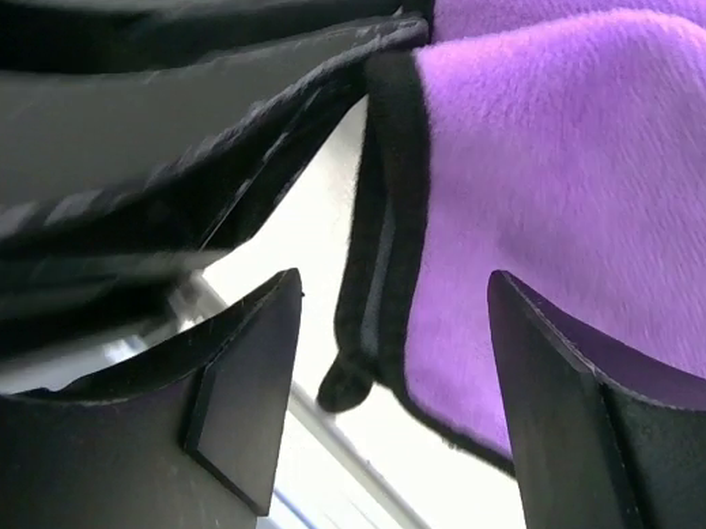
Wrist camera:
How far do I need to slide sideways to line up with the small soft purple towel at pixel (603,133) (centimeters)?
right 4.9 centimetres
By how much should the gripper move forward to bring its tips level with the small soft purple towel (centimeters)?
~1.4 centimetres
